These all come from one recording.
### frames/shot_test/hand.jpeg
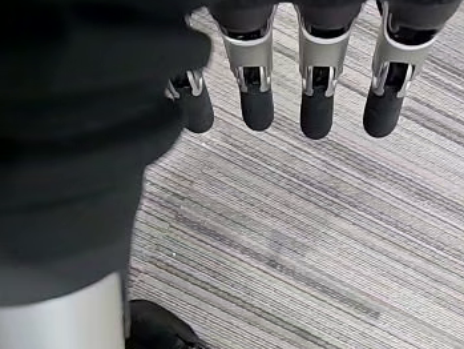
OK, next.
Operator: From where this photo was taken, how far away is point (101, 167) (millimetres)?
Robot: approximately 57mm
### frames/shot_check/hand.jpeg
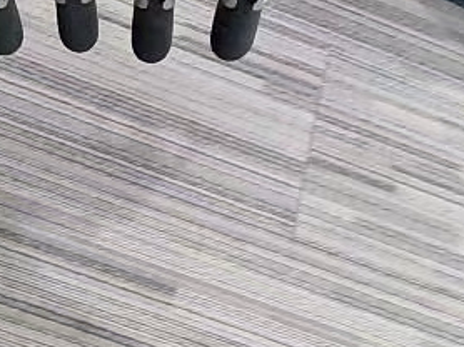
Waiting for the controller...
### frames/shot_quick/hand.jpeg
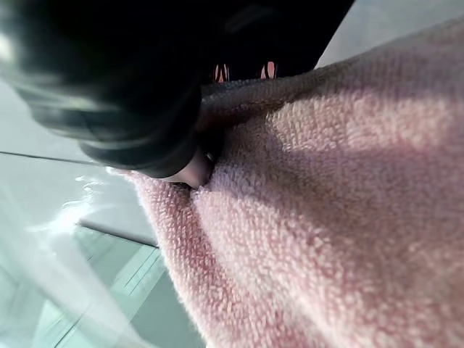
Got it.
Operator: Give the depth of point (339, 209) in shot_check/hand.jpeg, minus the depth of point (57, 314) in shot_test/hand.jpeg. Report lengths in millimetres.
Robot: 648mm
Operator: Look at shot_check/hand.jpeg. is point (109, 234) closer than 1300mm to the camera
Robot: yes
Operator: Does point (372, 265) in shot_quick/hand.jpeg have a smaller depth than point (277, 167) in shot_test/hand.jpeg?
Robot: yes
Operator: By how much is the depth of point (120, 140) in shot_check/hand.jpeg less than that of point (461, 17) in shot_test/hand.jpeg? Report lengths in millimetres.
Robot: 96mm
